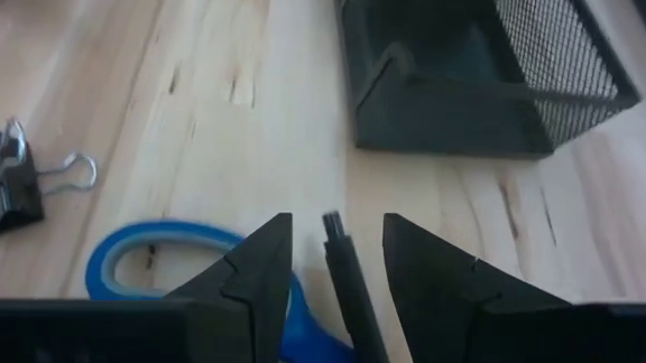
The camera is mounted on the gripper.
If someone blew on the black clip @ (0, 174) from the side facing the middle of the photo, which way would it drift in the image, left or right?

Left

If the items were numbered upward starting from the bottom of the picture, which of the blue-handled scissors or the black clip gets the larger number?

The black clip

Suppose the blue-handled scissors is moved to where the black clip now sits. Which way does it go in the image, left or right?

Left

